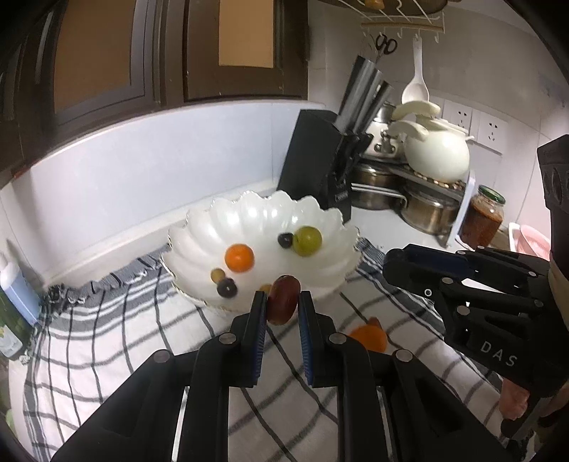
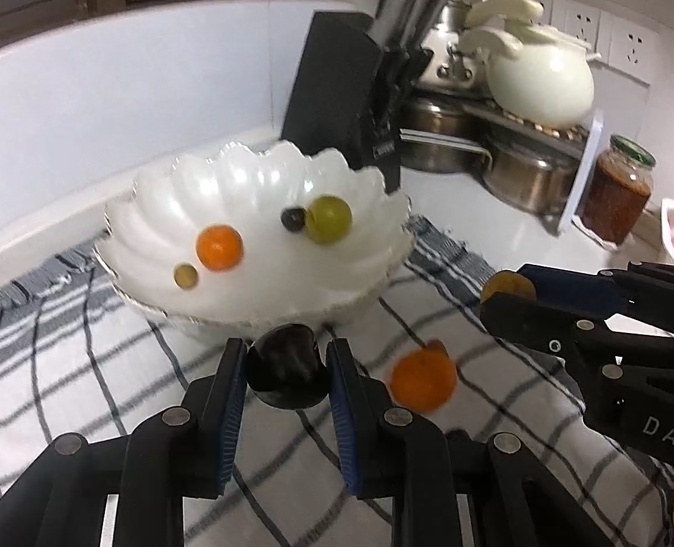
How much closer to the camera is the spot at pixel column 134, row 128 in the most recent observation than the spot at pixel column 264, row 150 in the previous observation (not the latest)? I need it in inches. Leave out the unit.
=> 4.5
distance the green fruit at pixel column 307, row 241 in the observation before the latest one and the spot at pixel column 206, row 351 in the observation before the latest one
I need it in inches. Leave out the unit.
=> 11.0
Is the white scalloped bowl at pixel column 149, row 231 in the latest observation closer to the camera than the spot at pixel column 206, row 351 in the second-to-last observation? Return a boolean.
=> False
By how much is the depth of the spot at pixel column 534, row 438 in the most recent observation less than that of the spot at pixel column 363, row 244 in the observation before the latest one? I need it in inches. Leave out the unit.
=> 6.5
